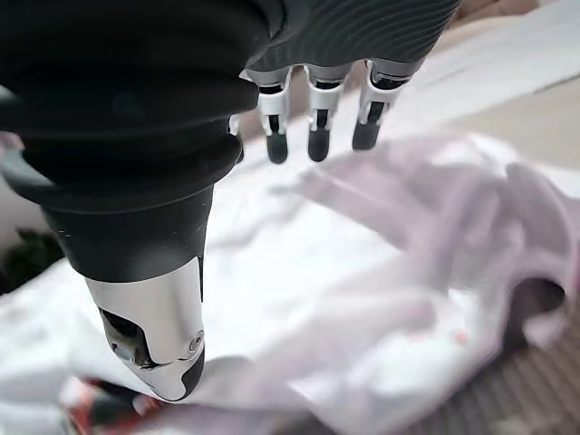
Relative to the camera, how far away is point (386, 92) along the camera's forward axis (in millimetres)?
138

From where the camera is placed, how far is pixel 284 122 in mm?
161

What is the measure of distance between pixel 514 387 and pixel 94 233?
0.482 ft

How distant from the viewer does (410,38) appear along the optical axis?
0.082 metres

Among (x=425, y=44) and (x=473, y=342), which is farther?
(x=473, y=342)

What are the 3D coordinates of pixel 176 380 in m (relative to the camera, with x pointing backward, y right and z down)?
(-0.091, -0.032, 0.047)

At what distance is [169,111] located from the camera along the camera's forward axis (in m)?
0.047

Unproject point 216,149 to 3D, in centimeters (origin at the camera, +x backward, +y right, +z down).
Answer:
(-6.3, -1.3, -1.8)

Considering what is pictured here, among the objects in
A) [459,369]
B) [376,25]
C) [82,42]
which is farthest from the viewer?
[459,369]

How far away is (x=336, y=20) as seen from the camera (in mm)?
77

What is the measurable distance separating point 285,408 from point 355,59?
0.443 feet

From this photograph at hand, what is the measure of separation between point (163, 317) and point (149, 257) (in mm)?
20

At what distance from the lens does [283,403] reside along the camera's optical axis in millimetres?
123

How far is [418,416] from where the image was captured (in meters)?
0.109

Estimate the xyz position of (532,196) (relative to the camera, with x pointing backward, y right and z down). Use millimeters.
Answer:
(-157, 140, -20)

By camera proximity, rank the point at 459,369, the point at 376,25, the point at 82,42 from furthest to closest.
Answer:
the point at 459,369 > the point at 376,25 > the point at 82,42

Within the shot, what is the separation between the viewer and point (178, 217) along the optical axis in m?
0.064

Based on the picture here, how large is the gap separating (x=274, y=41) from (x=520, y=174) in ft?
0.571

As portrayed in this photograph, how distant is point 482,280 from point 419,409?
0.217ft

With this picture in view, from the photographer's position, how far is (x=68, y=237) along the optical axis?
0.062 meters

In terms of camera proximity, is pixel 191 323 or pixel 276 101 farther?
pixel 276 101

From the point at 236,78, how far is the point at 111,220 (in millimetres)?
39

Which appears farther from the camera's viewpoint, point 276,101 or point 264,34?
point 276,101
